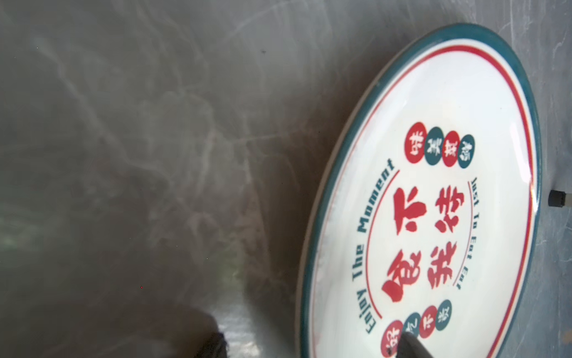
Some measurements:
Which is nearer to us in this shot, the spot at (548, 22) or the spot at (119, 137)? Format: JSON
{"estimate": "spot at (119, 137)"}

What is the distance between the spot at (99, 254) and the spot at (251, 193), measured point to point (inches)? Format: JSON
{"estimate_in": 1.7}

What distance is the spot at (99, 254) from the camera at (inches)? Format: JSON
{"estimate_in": 3.1}

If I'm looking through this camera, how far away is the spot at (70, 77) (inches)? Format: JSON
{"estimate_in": 2.8}

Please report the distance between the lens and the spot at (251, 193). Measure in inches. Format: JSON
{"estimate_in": 3.8}

